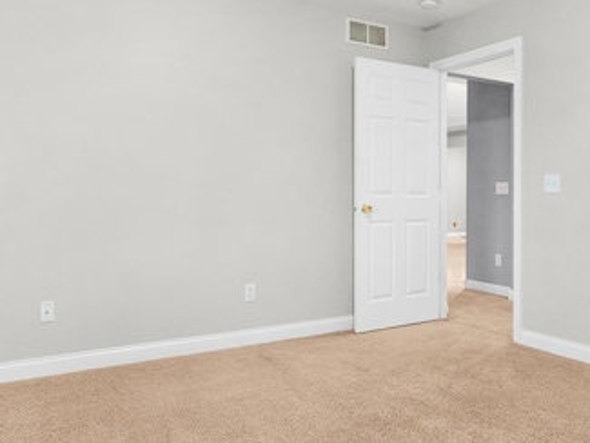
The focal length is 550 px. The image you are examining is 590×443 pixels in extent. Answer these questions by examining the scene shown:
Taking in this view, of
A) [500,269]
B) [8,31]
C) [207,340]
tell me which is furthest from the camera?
[500,269]

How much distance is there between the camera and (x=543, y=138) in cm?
372

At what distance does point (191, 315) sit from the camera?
3.95 meters

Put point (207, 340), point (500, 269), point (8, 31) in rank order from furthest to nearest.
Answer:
1. point (500, 269)
2. point (207, 340)
3. point (8, 31)

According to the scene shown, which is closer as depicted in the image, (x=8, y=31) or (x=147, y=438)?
(x=147, y=438)

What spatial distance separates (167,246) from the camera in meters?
3.85

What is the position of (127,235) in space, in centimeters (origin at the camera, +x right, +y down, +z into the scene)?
(-105, 8, 373)

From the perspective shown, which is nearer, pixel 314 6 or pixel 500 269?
pixel 314 6

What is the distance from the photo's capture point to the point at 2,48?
336 centimetres

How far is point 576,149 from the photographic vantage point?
3480 millimetres

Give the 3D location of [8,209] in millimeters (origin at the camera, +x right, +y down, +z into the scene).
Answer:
(-1622, -77, 3417)

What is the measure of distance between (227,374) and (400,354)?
3.79 feet

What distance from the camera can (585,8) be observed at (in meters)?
3.36

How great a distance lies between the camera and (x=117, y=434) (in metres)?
2.65

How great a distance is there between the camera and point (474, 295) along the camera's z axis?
5.94 m

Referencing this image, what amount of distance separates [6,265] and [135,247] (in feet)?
2.31

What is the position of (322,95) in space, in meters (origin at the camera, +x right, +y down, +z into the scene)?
(0.23, -1.01, 4.36)

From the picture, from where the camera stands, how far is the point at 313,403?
2.92 metres

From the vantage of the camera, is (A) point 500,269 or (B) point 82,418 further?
(A) point 500,269

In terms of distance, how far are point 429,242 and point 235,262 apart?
168cm

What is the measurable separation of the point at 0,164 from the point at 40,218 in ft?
1.23

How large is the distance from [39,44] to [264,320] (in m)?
2.33

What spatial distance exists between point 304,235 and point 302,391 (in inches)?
58.2
